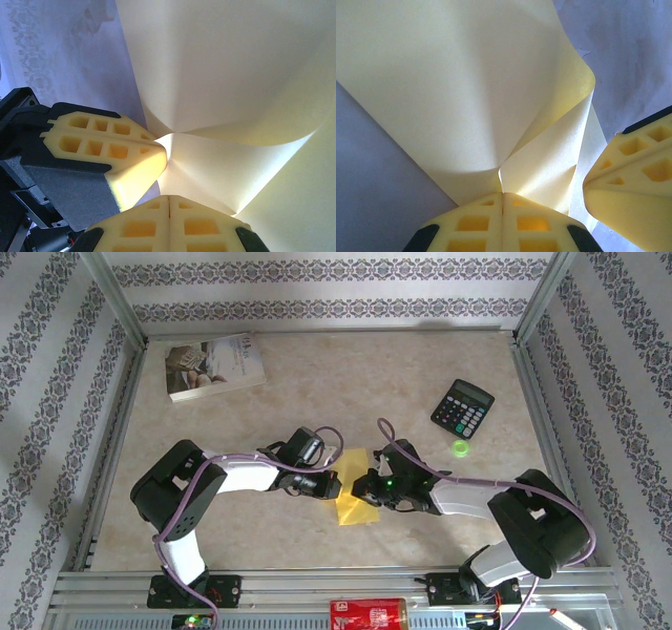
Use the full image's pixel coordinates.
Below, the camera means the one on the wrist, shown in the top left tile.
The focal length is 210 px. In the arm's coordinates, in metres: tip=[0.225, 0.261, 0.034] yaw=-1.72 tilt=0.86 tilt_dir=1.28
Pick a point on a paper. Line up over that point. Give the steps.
Paper: pixel (226, 73)
Spot straight below the gripper: (204, 184)
Offset right in the image ~ 0.007 m
Offset up in the image ~ 0.057 m
Image right, in the arm's axes = (cos(yaw), sin(yaw)) = (cos(-1.72), sin(-1.72)) = (-0.149, -0.989)
Image up, in the arm's axes = (-sin(yaw), cos(yaw)) = (0.989, -0.149)
Move = offset right * image right + offset up * image up = 0.007 * (-0.149, -0.989) + 0.057 * (0.989, -0.149) = (0.055, -0.015) m
Target = tip + move = (0.225, 0.261) + (0.055, -0.015) = (0.280, 0.246) m
Distance to move = sqrt(0.055**2 + (-0.015)**2) = 0.057 m
Lined up before the move (within 0.02 m)? 0.057 >= 0.02, so no
